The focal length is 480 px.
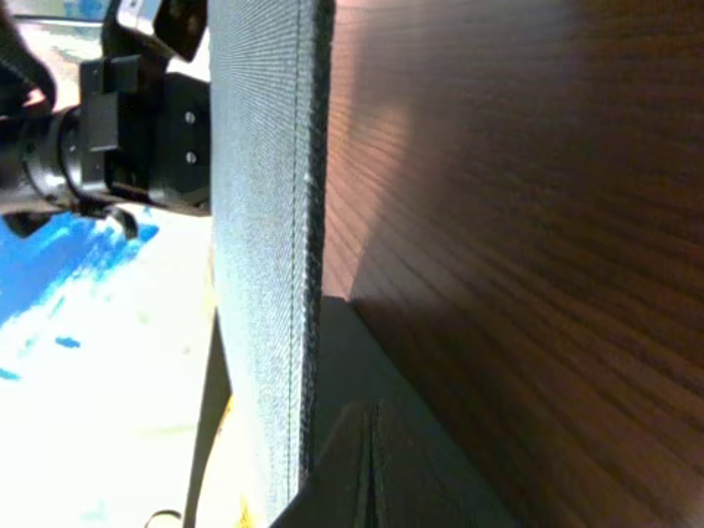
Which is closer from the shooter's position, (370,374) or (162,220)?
(370,374)

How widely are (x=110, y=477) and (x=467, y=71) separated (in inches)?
60.77

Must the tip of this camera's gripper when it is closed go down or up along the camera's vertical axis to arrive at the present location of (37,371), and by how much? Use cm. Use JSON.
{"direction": "down", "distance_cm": 24.0}

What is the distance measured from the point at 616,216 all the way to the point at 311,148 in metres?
0.10

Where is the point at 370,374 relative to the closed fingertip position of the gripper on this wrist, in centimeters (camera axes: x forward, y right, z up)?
(13.0, 0.7, -1.8)

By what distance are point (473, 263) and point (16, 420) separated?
1.45 metres

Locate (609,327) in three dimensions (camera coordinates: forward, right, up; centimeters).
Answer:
(13.0, 7.2, -1.8)

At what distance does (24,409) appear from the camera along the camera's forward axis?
124.0 cm

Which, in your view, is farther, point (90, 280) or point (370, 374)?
point (90, 280)

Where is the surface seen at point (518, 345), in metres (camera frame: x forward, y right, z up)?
(0.161, 0.057, -0.028)

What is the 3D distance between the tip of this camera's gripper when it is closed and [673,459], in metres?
0.08

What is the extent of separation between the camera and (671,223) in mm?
117

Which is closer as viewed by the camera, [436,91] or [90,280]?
[436,91]

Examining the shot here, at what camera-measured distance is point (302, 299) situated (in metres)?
0.08

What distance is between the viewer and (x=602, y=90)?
139 mm

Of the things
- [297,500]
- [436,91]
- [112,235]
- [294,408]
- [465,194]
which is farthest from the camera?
[112,235]

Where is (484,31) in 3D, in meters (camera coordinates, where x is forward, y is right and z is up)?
(0.193, 0.055, 0.096)

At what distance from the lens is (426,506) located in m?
0.06

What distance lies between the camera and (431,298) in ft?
0.69

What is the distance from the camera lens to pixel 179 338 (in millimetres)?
1299

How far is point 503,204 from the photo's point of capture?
17.4cm

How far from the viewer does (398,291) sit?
0.24 meters

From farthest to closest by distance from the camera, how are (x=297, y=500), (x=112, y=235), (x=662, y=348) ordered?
1. (x=112, y=235)
2. (x=662, y=348)
3. (x=297, y=500)

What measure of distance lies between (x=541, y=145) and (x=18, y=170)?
0.870 feet

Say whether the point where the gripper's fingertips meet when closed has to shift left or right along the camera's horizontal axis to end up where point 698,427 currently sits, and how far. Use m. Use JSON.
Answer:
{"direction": "right", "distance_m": 0.078}

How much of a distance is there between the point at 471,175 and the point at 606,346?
0.09 meters

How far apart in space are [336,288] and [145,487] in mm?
1408
